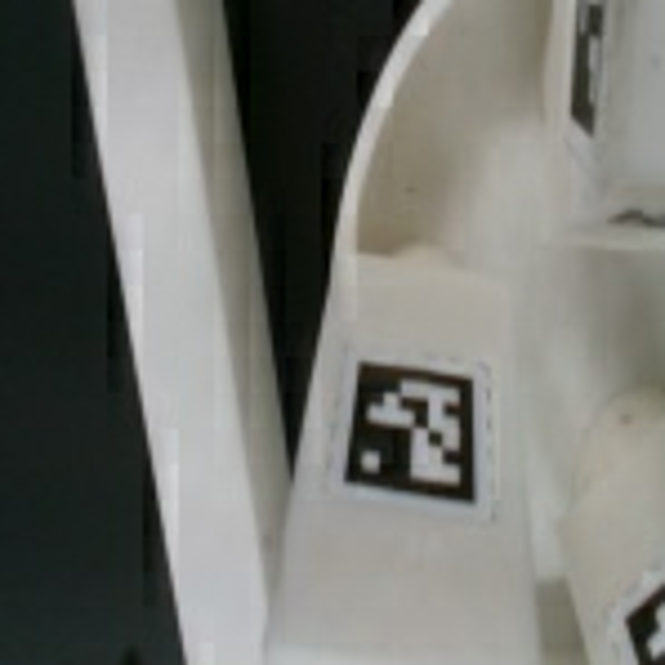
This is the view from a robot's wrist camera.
Is pixel column 600, row 42 further back in the scene than pixel column 136, row 631? Write 1 for yes and 0 for no.
=> 0
Between pixel column 475, row 560 and pixel column 274, row 118, how much farther out is the latter, in centimeters?
=> 7.6
I want to know how far pixel column 274, row 118 is from pixel column 600, row 42. Measure in centimeters.
=> 9.6
quick check: pixel column 457, row 73 or pixel column 95, row 149 closer to cam?
=> pixel column 457, row 73
Pixel column 100, row 109: more than 6.5 centimeters from the lens or not? Write 1 for yes and 0 for no.
=> 1
How far are pixel column 475, row 560 and pixel column 95, row 149 from each other, in centimeters?
=> 12.3
